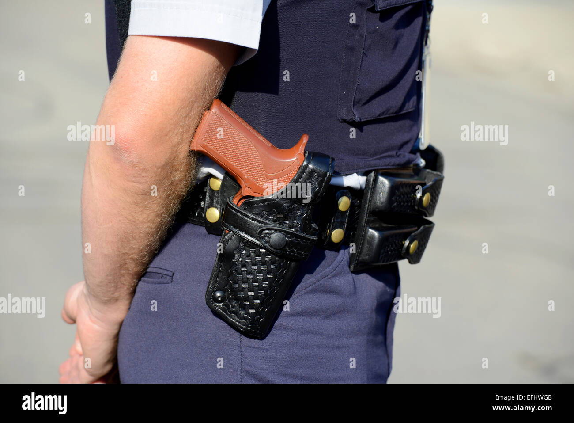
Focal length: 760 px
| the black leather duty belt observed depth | 83.2 cm. |
